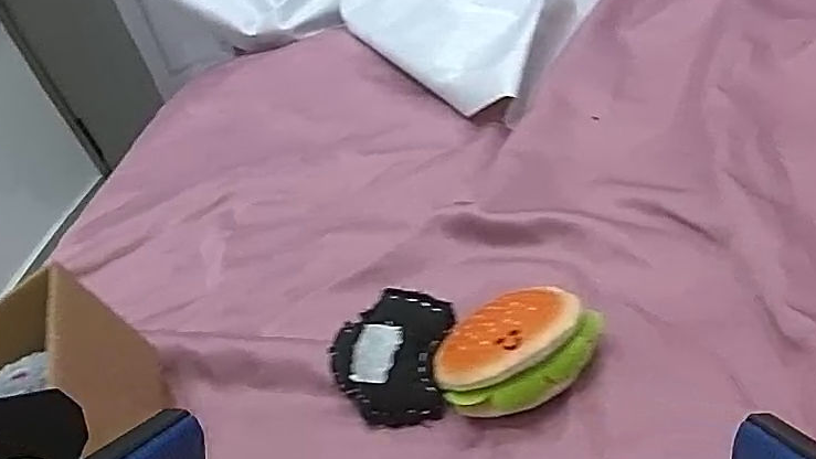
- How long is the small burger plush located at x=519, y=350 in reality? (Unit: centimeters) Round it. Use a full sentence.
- From one end to the other, the small burger plush located at x=519, y=350 is roughly 6 centimeters.
